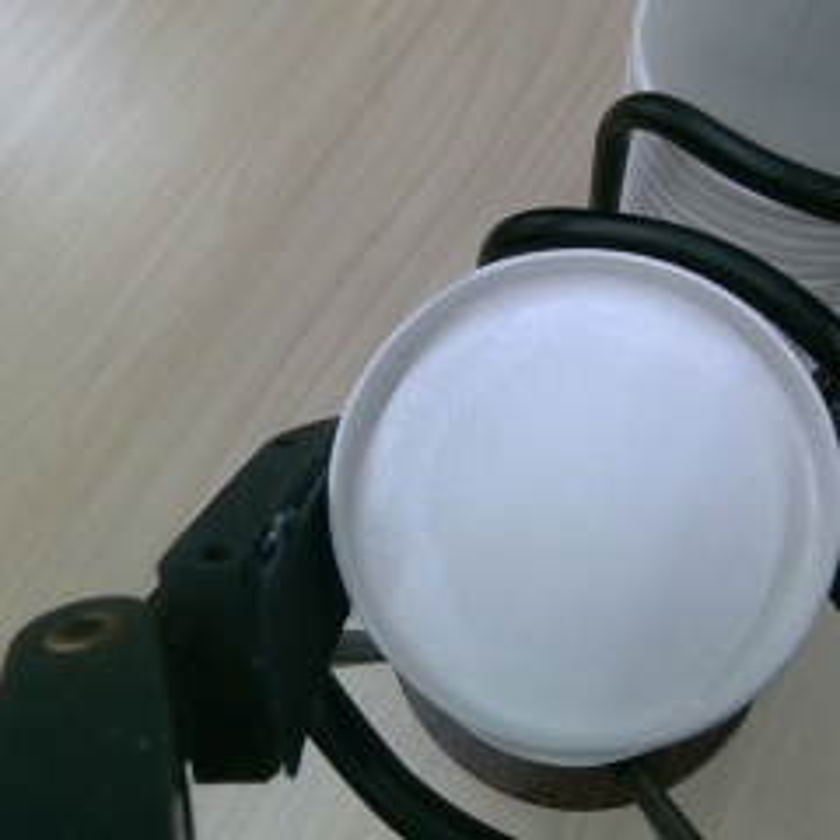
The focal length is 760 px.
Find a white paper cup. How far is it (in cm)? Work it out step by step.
Location: (586, 474)
Opposite edges: (383, 350), (789, 655)
Size in pixels = sqrt((789 - 383)^2 + (655 - 350)^2) = 508 px
Actual size: about 5.3 cm
Distance from the camera = focal length * actual size / size in pixels = 760 * 5.3 / 508 = 7.9 cm
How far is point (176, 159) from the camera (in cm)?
27.5
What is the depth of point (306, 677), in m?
0.078
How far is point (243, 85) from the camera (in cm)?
28.4
